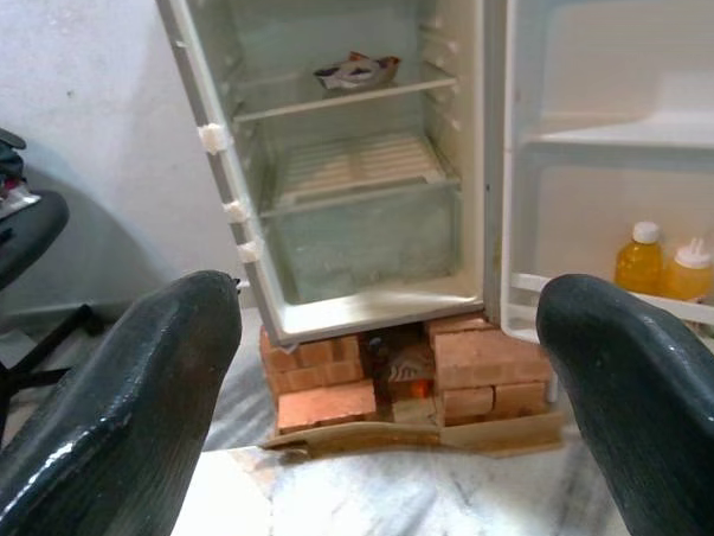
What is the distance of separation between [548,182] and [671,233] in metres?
0.171

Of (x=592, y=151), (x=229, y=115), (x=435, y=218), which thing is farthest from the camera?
(x=435, y=218)

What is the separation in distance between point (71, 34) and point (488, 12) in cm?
87.2

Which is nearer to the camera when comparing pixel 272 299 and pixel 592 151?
pixel 592 151

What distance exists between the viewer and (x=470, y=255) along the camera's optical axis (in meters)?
0.934

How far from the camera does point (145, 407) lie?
63mm

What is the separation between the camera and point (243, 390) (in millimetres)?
1133

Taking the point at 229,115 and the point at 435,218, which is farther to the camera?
the point at 435,218

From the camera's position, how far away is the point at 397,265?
3.220 ft

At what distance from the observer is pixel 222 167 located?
737 mm

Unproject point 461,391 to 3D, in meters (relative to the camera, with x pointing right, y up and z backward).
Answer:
(0.194, -0.230, -0.901)

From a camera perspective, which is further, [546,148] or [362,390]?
[362,390]

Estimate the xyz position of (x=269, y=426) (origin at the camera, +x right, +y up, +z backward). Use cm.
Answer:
(-18.8, -33.9, -104.3)

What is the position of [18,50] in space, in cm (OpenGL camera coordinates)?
(-71.3, 45.8, -103.3)

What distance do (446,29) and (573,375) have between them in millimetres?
838

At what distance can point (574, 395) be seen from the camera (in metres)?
0.089

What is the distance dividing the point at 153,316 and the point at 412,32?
1.025 metres

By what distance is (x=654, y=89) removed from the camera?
574mm

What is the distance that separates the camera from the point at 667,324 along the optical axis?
7.1cm

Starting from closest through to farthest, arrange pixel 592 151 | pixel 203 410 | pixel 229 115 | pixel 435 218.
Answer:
pixel 203 410, pixel 592 151, pixel 229 115, pixel 435 218

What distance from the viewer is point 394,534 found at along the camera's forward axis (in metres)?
0.826

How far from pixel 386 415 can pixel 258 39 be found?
804mm

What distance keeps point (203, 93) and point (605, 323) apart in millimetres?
706
